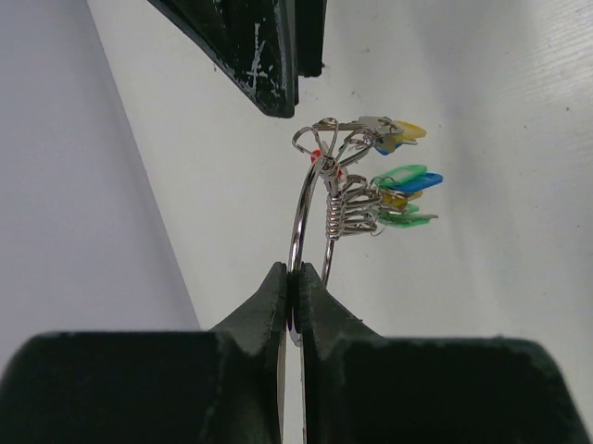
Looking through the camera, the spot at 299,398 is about 604 mm away.
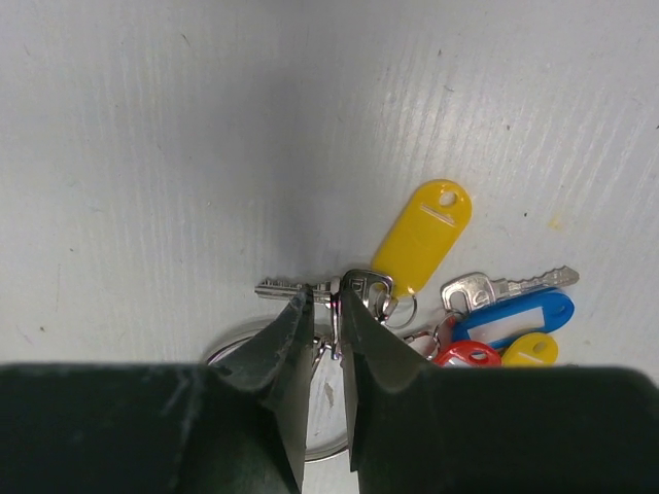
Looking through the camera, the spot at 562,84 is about 127 mm away.
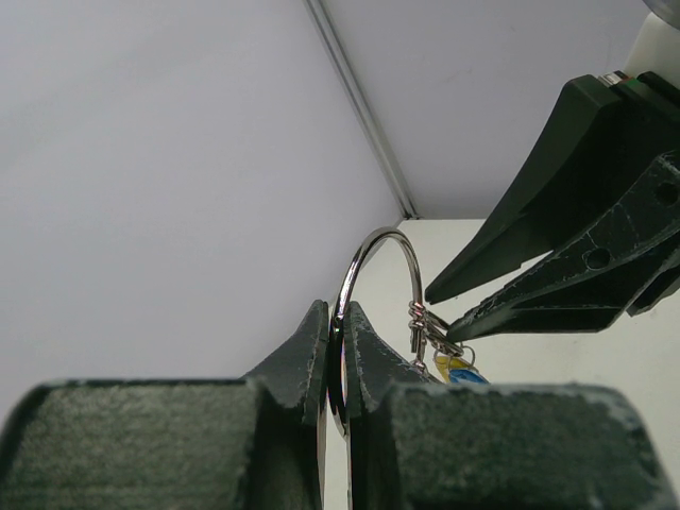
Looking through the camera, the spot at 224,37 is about 703 mm away.
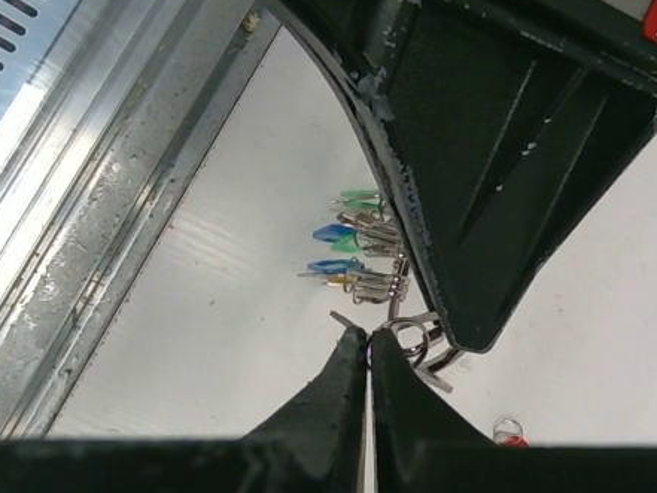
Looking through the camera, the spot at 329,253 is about 343 mm away.
